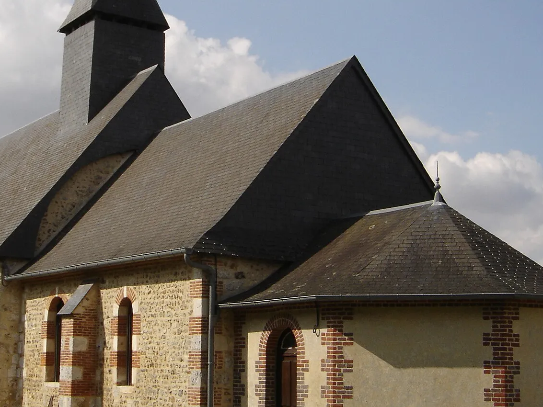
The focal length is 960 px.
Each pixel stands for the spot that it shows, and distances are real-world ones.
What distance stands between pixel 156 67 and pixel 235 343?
963 centimetres

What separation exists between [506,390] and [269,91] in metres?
9.14

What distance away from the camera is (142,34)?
25.2 meters

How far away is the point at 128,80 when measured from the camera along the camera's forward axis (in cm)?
2476

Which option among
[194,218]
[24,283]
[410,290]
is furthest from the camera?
[24,283]

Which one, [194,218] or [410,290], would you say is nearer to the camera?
[410,290]

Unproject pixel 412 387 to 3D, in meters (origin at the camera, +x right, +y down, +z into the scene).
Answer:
(2.00, 2.60, 14.05)

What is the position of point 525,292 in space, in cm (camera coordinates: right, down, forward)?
(351, 122, 1374)

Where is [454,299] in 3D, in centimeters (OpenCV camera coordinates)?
(253, 132, 1374)

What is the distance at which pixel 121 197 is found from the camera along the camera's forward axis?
21.2m

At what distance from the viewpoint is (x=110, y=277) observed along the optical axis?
61.7 ft

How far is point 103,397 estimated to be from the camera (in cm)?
1876

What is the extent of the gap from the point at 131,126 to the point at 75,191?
2.16 meters

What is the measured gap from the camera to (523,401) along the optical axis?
1383cm

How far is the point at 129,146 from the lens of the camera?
75.8ft

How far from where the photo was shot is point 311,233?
17.8m

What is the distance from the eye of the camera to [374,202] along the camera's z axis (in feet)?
62.1

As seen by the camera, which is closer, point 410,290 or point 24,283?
point 410,290

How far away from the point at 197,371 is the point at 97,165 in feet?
26.3

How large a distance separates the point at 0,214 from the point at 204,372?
9816 millimetres

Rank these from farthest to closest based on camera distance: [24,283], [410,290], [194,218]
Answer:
[24,283] → [194,218] → [410,290]

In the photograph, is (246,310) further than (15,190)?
No

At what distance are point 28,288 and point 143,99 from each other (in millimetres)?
5453
